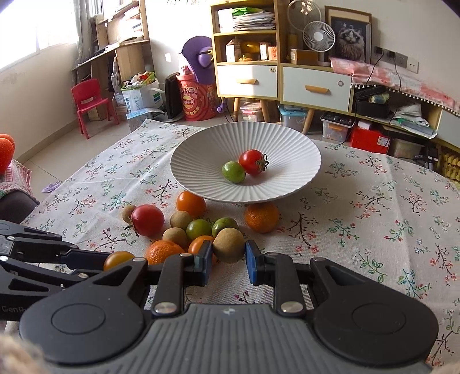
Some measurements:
<question>What would you say the width of the red tomato at (x=253, y=161) is (cm)? Leave out the unit.</question>
<answer>3.3</answer>
<question>Which is closer: the red tomato at (x=253, y=161), the white fan at (x=318, y=35)?</question>
<answer>red tomato</answer>
<question>Can you measure the red tomato at (x=253, y=161) to the white ribbed plate at (x=198, y=158) (cm)? Leave out the unit.</question>
<answer>8.5</answer>
<question>Measure the white fan at (x=318, y=35) to the floral cloth at (x=382, y=216), straight line. Measure in cm. Leave out the unit.</question>
<answer>109.2</answer>
